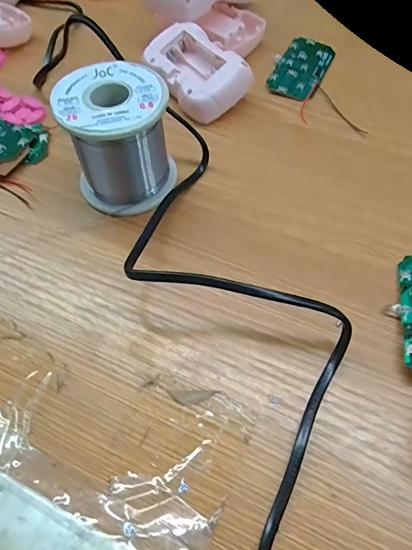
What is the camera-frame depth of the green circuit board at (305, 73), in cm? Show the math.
Edges: (315, 41), (284, 97)
Real size across the view: about 5.0 cm
Size in the image = sqrt((315 - 284)^2 + (97 - 41)^2) = 64 px
Focal length: about 430 px
Depth = focal length * real size / size in the image = 430 * 5.0 / 64 = 33.6 cm
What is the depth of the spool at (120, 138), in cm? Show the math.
Edges: (112, 60), (112, 215)
Real size across the view: about 9.2 cm
Size in the image = 215 - 60 = 155 px
Depth = focal length * real size / size in the image = 430 * 9.2 / 155 = 25.5 cm
